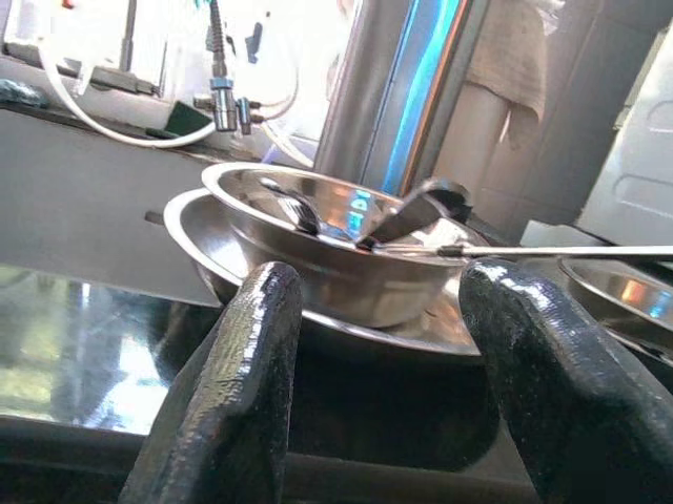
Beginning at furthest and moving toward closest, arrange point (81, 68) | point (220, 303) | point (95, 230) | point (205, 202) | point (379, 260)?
point (95, 230) → point (81, 68) → point (205, 202) → point (220, 303) → point (379, 260)

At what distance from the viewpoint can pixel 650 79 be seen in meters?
0.515

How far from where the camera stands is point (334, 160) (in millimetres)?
393

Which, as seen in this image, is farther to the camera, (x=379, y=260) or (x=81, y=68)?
(x=81, y=68)

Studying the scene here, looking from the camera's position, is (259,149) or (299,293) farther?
(259,149)

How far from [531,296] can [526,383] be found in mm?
15

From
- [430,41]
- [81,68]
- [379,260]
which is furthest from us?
[81,68]

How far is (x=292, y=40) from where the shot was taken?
49.6cm

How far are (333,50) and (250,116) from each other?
0.405 feet

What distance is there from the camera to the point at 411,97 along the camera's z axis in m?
0.365

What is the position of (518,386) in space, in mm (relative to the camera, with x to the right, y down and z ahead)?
(33, 26, 75)

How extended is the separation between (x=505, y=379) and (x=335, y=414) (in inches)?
3.24

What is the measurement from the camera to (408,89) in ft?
1.193

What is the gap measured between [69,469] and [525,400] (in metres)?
0.125

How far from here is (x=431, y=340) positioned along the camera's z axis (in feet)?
0.659

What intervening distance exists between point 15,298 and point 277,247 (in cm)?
10.1

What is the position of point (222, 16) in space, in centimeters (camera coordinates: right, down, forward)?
(-12.0, -24.0, 43.8)

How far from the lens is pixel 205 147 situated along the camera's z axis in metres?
0.591

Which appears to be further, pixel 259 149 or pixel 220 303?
pixel 259 149

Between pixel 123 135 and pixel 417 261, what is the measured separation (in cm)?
51.4

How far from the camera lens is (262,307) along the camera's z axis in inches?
2.92

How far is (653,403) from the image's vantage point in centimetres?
5.4

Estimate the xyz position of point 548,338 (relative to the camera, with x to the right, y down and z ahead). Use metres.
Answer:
(0.034, 0.015, 0.065)
